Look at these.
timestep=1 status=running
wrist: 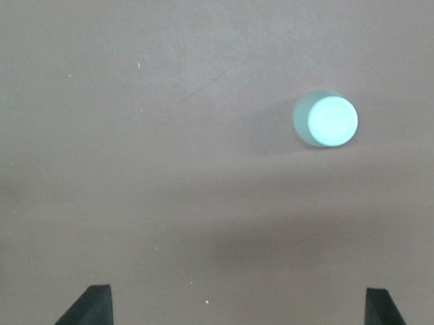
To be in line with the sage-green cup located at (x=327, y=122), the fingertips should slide 75mm right.
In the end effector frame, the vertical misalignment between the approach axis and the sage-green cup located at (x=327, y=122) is 45mm up.
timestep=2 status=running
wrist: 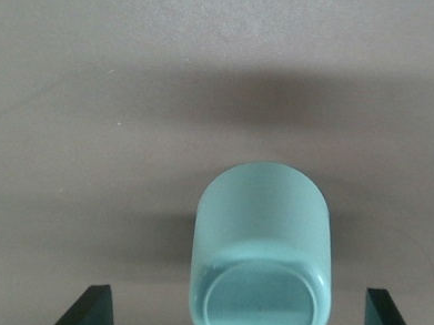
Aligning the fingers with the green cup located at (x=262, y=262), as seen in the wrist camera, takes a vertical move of 14mm up.
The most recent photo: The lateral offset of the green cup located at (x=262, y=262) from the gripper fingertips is 7mm right.
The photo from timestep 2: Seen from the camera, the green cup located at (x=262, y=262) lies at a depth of 164mm.
